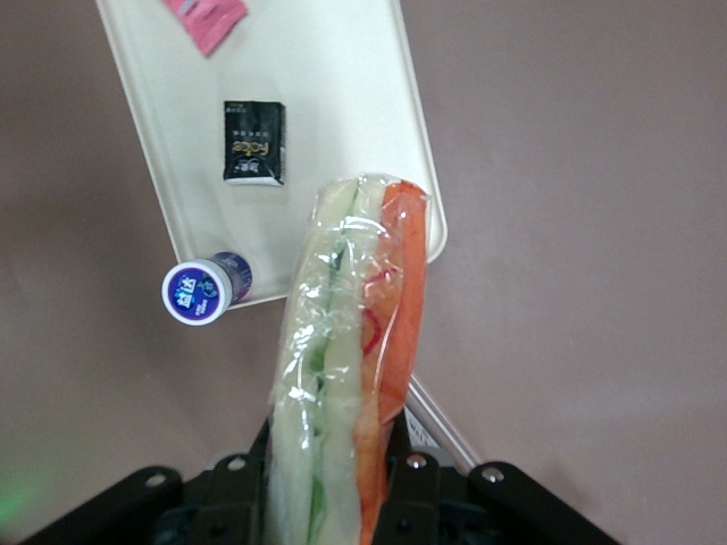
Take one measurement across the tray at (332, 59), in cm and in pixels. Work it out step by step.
True size ≈ 26.9 cm
Opposite edges: (145, 158), (418, 100)
Apparent size = √((418 - 145)² + (158 - 100)²) = 279 px
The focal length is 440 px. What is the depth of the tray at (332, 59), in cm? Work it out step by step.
Distance = focal length × true size / apparent size = 440 × 26.9 / 279 = 42.4 cm
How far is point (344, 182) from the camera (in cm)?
14.8
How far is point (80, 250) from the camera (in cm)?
44.8
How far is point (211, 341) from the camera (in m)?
0.458
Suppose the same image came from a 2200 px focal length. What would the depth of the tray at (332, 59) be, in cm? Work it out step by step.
Distance = focal length × true size / apparent size = 2200 × 26.9 / 279 = 212.1 cm
